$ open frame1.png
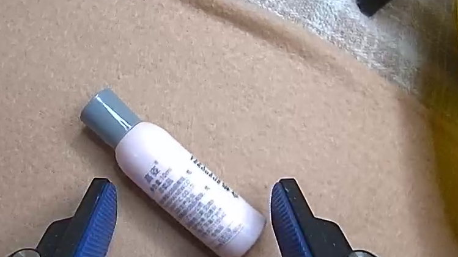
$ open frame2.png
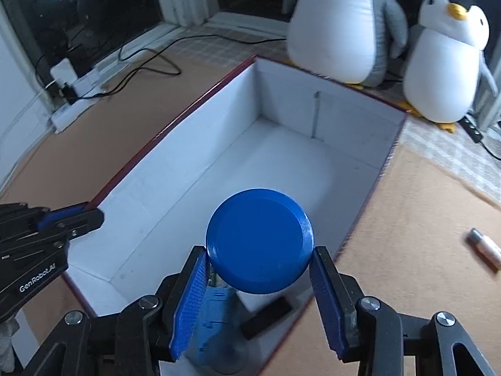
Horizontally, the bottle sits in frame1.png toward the left.
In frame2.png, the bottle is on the right.
